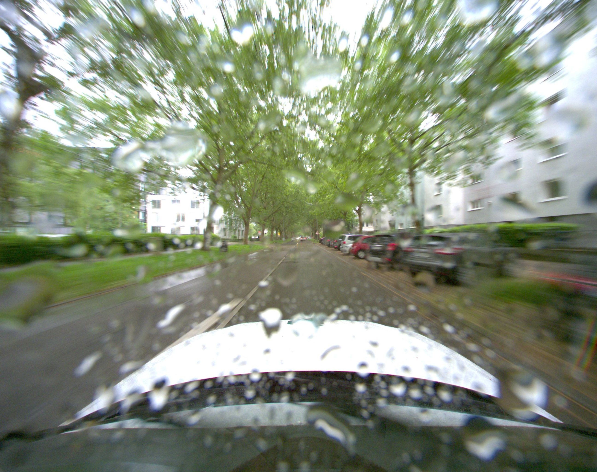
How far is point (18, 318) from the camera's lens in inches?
191

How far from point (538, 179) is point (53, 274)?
1087 inches

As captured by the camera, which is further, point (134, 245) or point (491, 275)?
point (134, 245)

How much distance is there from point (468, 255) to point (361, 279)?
3.26m

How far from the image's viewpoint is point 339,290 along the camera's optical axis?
653cm

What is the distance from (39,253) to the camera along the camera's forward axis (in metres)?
12.0

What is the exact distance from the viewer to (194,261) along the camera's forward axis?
1396 cm

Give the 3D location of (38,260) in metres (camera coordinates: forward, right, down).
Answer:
(11.87, -14.06, 1.36)

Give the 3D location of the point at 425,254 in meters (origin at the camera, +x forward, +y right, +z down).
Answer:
(6.86, 3.76, 0.60)

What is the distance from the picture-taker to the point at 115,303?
5.71m

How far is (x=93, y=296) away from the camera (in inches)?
261

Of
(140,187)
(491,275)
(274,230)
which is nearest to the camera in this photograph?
(491,275)

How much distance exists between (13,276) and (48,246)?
19.0 ft

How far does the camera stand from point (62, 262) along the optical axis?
42.3 feet

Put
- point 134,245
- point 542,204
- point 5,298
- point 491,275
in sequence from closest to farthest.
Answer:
point 491,275 → point 5,298 → point 542,204 → point 134,245

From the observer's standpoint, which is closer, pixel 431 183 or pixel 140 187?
pixel 140 187

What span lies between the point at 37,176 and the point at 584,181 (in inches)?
1801

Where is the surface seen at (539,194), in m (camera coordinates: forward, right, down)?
(15.71, 16.66, -2.79)

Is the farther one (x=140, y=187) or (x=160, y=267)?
(x=140, y=187)

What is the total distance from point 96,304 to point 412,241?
9.86 m

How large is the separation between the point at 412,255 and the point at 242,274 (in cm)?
680

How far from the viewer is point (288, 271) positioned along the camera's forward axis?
1019cm

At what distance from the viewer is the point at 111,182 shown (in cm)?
2039
